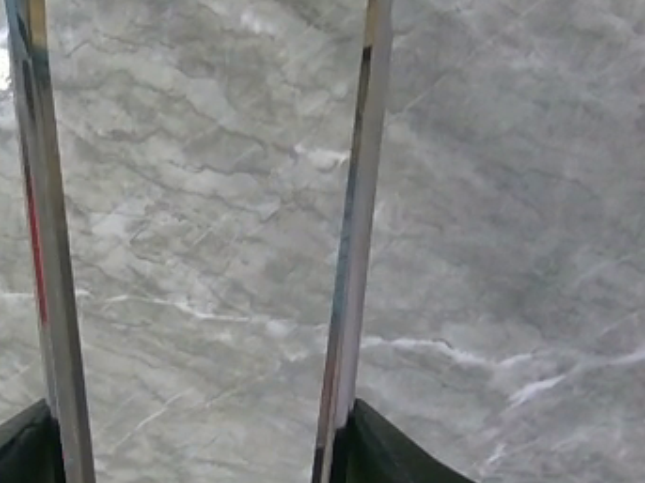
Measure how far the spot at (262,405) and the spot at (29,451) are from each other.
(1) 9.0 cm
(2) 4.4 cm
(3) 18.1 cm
3
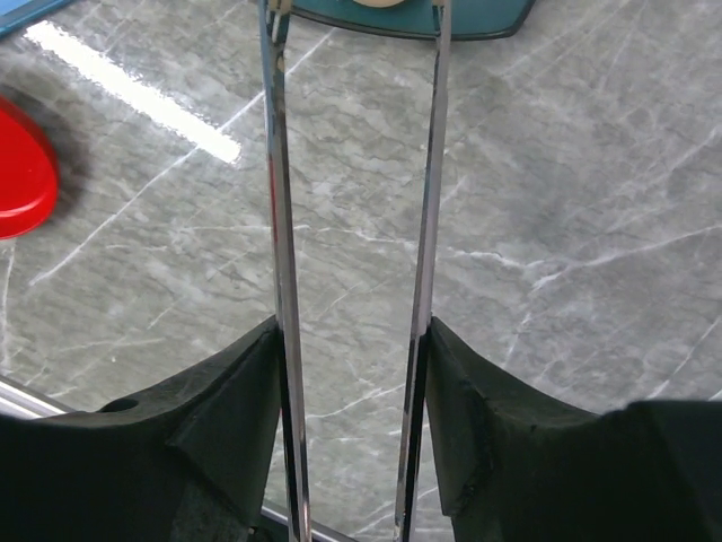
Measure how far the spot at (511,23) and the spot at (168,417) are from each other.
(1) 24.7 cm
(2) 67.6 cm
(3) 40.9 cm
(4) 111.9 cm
1
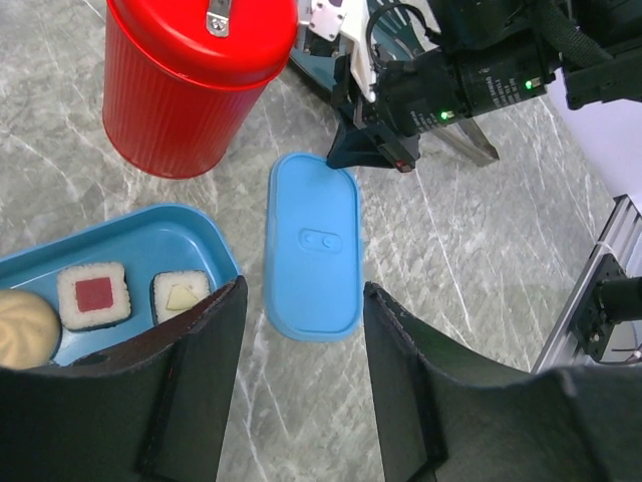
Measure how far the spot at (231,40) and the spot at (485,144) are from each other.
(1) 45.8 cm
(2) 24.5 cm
1
